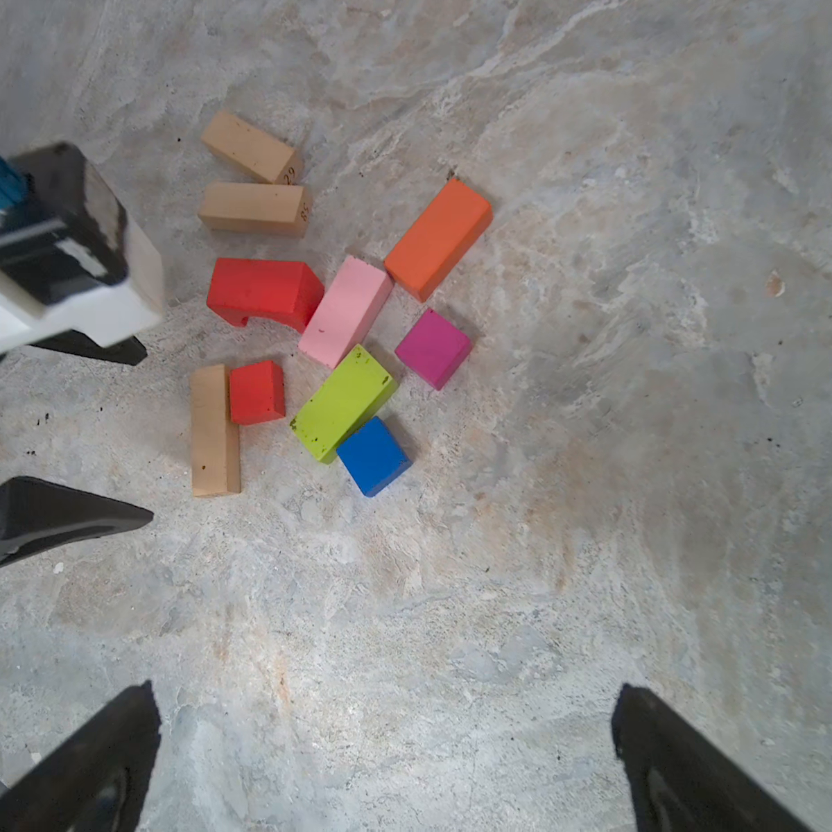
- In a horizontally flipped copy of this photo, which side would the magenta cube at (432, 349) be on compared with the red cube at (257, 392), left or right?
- Left
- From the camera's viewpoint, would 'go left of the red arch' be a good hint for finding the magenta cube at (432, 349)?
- No
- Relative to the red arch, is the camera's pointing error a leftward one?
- No
